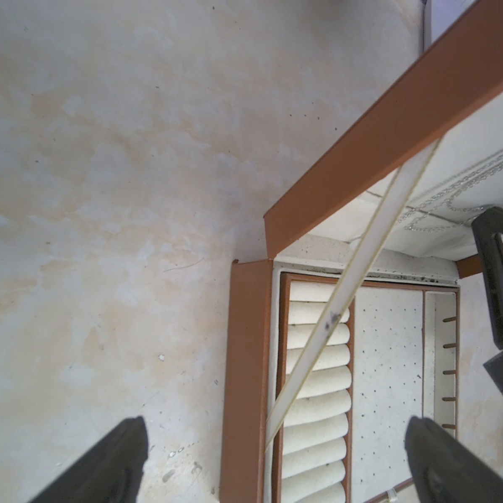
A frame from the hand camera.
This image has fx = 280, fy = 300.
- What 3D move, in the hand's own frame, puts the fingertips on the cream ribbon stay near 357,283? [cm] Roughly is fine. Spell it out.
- Right four centimetres; up three centimetres; forward four centimetres
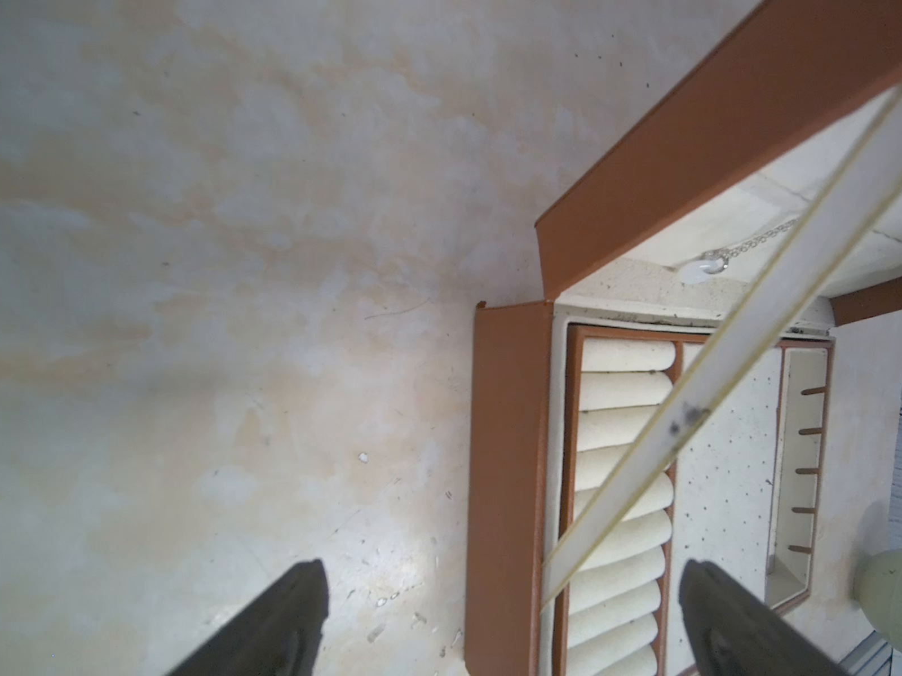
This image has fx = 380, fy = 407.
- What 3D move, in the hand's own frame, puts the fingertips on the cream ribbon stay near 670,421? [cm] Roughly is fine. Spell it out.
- Right four centimetres; up three centimetres; forward one centimetre
